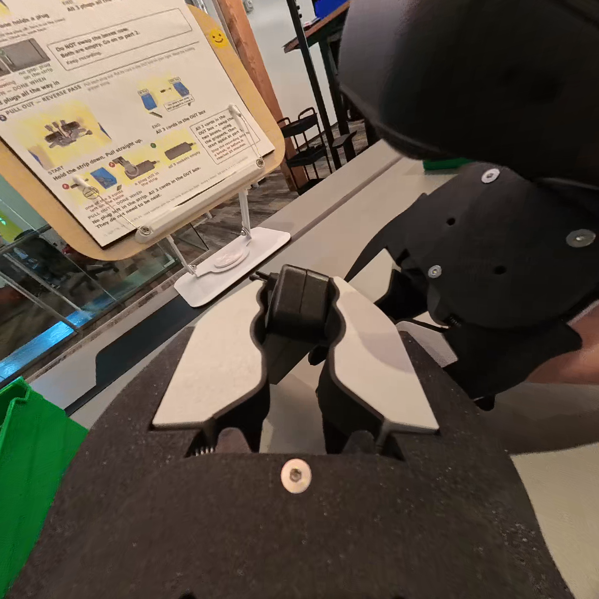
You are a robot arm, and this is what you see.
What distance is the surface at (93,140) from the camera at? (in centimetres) 30.5 cm.
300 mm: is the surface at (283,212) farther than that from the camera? Yes.
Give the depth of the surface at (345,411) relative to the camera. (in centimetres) 6.9 cm.
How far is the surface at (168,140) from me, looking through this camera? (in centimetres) 34.0 cm.
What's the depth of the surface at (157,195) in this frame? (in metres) 0.333 m.
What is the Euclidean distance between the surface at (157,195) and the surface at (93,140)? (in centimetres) 8.7 cm.
